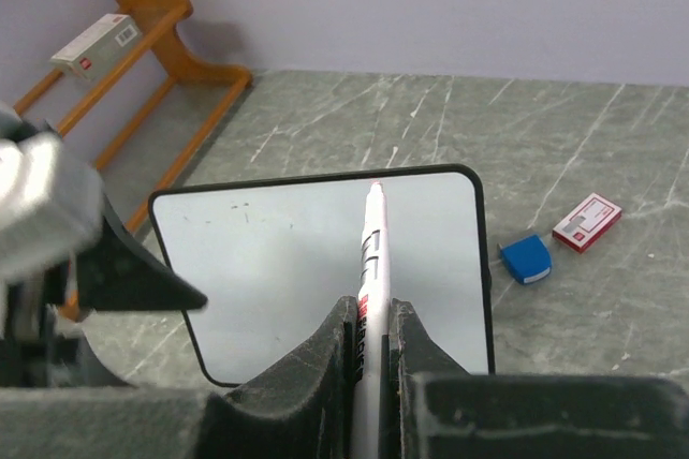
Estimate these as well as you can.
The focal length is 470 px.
**Question:** Which is at less depth: the whiteboard at (257, 238) or the blue block at (523, 252)?
**Answer:** whiteboard

**Question:** What is the distance between the blue block at (523, 252) and the small red-and-white box at (595, 215), measured point to point in cm?
**Answer:** 9

**Question:** I need the width of the blue block at (523, 252). I need it in cm.
**Answer:** 5

**Question:** ok so the white marker at (370, 458) and the small red-and-white box at (595, 215), which one is further away from the camera in this shot
**Answer:** small red-and-white box

**Question:** Determine the physical width of the small red-and-white box at (595, 215). I need it in cm.
**Answer:** 4

**Question:** Distance of the white marker at (370, 458) relative to the whiteboard at (257, 238) in cm?
**Answer:** 33

